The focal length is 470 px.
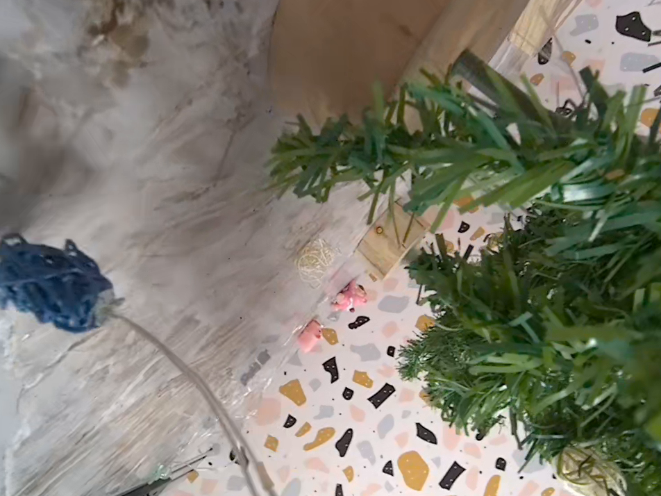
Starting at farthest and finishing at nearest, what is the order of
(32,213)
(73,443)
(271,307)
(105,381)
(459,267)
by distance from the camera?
1. (271,307)
2. (73,443)
3. (105,381)
4. (459,267)
5. (32,213)

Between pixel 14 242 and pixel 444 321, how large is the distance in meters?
0.145

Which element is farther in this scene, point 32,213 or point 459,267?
point 459,267

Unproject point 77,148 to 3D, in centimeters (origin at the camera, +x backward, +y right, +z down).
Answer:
(-13.1, -7.3, -2.6)

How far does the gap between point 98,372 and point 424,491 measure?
2.527 ft

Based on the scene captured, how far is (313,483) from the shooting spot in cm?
84.4

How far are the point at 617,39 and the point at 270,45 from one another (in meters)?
0.575

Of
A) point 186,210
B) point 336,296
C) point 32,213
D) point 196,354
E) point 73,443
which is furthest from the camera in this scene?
point 336,296

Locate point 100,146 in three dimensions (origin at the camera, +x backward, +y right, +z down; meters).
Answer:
(-0.137, -0.070, -0.028)

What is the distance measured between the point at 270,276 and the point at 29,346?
0.212 meters

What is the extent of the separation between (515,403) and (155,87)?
165mm

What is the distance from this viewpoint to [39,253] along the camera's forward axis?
0.122 meters

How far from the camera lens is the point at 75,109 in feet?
0.398

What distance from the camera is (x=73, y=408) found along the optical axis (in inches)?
9.60

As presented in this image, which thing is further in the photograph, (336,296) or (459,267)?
(336,296)

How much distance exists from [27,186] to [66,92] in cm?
2.8

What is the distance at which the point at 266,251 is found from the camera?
0.324m

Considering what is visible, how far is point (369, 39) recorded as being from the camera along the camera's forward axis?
147 millimetres

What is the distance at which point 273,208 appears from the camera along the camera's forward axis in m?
0.280

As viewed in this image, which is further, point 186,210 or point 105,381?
point 105,381

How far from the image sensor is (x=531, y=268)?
15.8 centimetres

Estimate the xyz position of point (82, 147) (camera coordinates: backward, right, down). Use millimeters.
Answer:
(-132, -73, -27)

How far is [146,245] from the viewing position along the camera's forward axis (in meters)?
0.193
